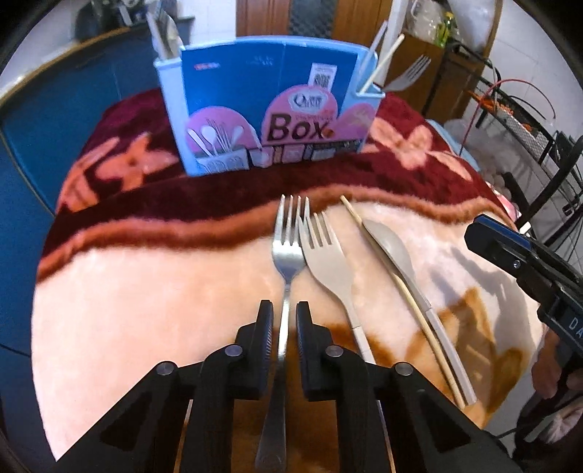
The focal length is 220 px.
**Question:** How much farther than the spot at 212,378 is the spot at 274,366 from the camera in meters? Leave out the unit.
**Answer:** 0.046

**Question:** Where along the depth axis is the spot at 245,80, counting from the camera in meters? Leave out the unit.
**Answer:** 0.115

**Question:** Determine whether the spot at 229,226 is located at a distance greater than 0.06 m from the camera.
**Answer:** yes

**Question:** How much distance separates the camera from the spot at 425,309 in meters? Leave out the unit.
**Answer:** 0.130

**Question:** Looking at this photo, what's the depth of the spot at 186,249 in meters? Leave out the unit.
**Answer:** 0.142

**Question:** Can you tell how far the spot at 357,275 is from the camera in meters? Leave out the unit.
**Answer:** 0.142

